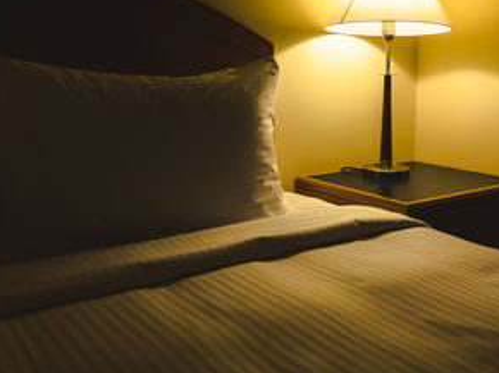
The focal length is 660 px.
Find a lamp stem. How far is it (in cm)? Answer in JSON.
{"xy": [386, 110], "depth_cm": 199.3}
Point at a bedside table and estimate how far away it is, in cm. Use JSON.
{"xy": [439, 200], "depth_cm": 171.0}
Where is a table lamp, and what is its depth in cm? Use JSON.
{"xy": [389, 18], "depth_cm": 179.7}
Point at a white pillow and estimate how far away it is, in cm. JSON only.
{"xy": [124, 153], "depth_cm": 129.9}
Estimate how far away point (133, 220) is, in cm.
127.8
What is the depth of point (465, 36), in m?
2.201
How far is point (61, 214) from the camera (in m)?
1.235
